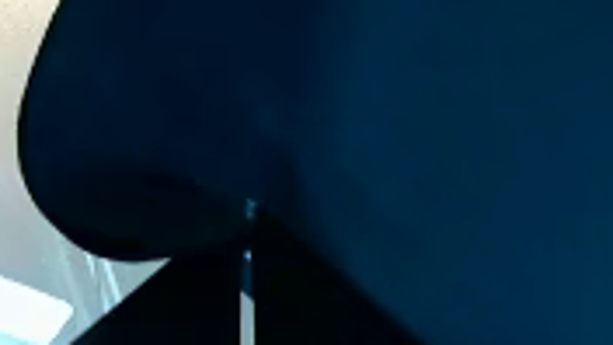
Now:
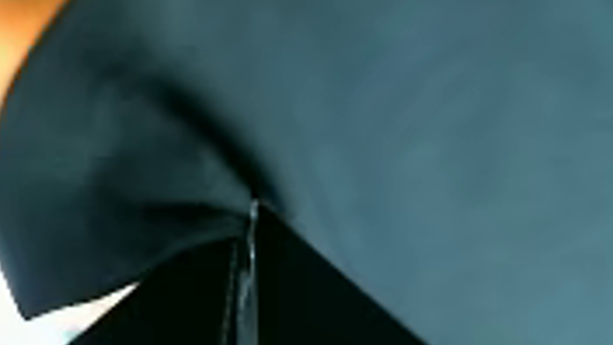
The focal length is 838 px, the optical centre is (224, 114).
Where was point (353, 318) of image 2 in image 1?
on the gripper
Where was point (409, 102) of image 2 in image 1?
[417, 250]
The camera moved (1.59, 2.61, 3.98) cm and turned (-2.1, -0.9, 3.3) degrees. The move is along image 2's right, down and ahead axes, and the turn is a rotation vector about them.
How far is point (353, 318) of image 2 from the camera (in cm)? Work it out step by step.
Match in image 1: it moves with the camera, so can't triangulate
Estimated depth ~ 11.5 cm
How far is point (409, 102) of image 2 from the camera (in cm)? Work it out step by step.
Match in image 1: (417, 250)
Lens distortion: small
With the camera's turn undone = (417, 250) rotated by (2.1, 0.9, -3.3) degrees = (437, 207)
Shift in y = 207 - 102 = 105 px
Pixels from centre = 207 - 114 = 93 px
Depth = (focal length * move down - pixels from centre * move ahead) / shift = (838 * 2.61 - 93 * 3.98) / 105 = (2187.18 - 370.14) / 105 = 1817.04 / 105 = 17.3 cm
